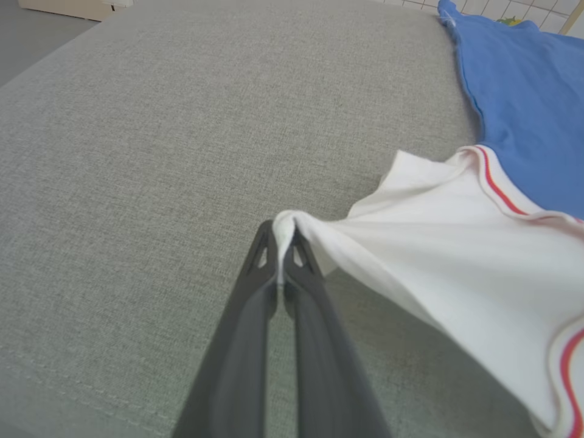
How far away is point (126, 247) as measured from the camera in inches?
5.77

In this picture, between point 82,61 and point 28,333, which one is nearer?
point 28,333

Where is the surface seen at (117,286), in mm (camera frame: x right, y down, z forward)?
(-85, 33, 137)

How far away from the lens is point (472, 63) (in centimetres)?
25.4

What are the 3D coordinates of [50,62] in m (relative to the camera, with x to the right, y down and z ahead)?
(-0.217, -0.141, 0.237)

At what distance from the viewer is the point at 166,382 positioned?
120 mm

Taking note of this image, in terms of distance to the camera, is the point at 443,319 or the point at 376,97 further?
the point at 376,97

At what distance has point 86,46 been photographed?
24.9 cm

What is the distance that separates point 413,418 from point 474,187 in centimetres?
11.9

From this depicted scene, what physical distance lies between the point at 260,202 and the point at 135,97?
0.429 ft

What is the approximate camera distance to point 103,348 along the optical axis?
0.405ft

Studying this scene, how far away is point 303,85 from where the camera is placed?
0.223 m

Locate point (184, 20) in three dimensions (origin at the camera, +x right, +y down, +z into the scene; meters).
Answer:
(-0.111, -0.204, 0.284)

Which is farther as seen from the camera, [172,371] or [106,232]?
[106,232]

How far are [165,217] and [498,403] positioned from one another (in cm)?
17.5

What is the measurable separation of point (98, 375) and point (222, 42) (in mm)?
266

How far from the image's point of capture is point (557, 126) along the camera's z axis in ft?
0.716

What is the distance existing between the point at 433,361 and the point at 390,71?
0.700 feet

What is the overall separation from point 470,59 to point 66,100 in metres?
0.330

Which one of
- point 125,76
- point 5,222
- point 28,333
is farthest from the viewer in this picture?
point 125,76

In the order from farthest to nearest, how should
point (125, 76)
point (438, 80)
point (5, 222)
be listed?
point (438, 80) > point (125, 76) > point (5, 222)

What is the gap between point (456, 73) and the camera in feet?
0.821

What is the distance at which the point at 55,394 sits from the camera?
112mm
